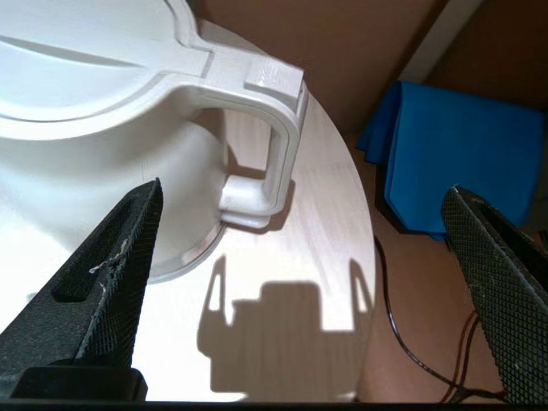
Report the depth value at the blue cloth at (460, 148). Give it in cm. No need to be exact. 61 centimeters
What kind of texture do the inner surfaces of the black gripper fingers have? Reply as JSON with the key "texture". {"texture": "fine mesh-like grid"}
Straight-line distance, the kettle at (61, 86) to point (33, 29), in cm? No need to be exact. 3 centimeters
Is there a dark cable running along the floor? Yes, there is.
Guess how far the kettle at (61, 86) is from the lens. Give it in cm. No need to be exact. 14 centimeters
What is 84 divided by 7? 12
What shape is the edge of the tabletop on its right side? Curved, like part of a circle
